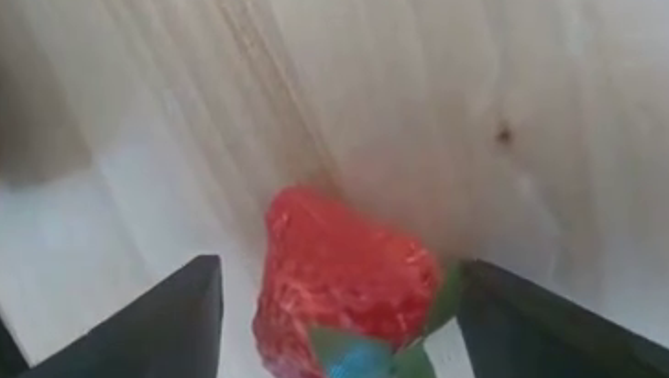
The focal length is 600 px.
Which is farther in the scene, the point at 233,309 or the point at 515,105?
the point at 233,309

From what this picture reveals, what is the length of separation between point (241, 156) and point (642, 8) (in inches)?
2.78

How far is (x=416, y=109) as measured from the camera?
0.103 meters

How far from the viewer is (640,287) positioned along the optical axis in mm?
106

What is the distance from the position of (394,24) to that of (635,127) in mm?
42

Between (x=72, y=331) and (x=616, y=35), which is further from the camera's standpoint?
(x=72, y=331)

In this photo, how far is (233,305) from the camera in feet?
0.404

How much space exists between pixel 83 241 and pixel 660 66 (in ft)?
0.371

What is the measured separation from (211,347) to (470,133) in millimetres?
55

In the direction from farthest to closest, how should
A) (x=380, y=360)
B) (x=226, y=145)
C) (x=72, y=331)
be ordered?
(x=72, y=331), (x=226, y=145), (x=380, y=360)

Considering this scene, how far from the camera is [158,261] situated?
0.404 feet

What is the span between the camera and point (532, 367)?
86 millimetres

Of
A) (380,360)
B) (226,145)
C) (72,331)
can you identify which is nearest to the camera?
(380,360)

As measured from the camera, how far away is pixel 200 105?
0.362 ft

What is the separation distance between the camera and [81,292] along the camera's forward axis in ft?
0.426

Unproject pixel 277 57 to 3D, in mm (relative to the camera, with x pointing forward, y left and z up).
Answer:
(105, 10, 23)

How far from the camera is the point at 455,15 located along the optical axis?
97mm

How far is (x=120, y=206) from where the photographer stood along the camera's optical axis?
121 millimetres

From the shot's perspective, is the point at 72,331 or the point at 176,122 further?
the point at 72,331

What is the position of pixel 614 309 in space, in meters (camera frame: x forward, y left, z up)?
(0.108, -0.049, -0.021)

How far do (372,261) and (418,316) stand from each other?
0.036ft

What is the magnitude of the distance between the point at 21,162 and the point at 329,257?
7.3 cm

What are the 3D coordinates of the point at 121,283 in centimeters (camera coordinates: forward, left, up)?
(12.7, 4.6, -2.0)
